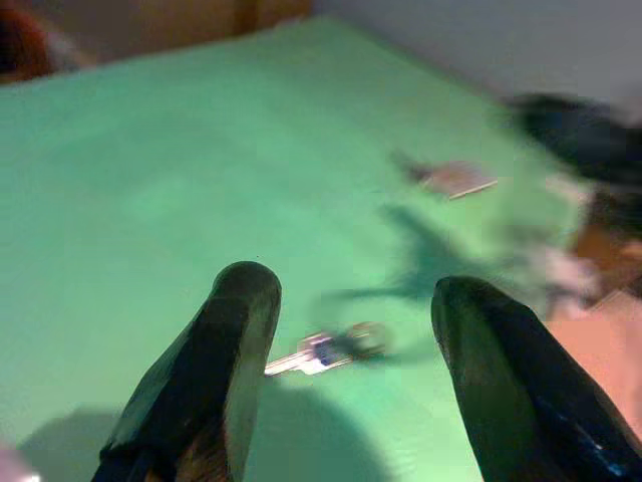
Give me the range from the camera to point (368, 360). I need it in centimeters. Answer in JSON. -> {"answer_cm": 24.7}
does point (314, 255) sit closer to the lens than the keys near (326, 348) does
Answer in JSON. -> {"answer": false}
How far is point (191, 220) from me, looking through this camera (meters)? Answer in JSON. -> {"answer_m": 0.288}
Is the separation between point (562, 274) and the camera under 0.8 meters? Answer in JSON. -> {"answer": true}
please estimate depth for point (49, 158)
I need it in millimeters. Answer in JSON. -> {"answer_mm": 294}
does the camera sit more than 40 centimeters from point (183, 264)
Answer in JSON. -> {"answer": false}
